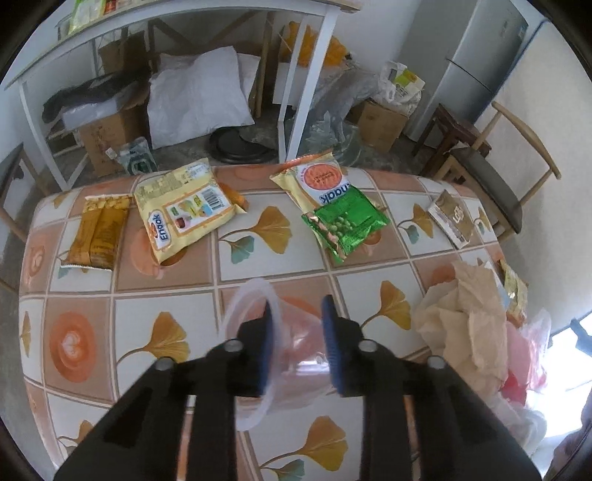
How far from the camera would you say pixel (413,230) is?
Close to 0.25 m.
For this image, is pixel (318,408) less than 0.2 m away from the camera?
yes
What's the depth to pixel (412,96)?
Approximately 1.08 m.
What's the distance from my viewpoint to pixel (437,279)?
It's about 0.22 m away.
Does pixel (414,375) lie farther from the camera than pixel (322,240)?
no
